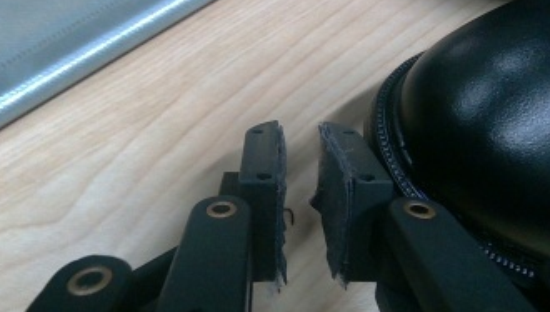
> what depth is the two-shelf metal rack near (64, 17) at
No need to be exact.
About 151 mm.
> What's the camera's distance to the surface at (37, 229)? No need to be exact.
About 121 mm.
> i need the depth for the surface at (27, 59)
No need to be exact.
About 142 mm.
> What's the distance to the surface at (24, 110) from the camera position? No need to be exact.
About 135 mm.
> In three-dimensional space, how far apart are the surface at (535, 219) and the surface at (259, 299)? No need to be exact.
About 74 mm.
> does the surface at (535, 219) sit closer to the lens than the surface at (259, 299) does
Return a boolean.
True
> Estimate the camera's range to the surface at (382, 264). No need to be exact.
About 78 mm.
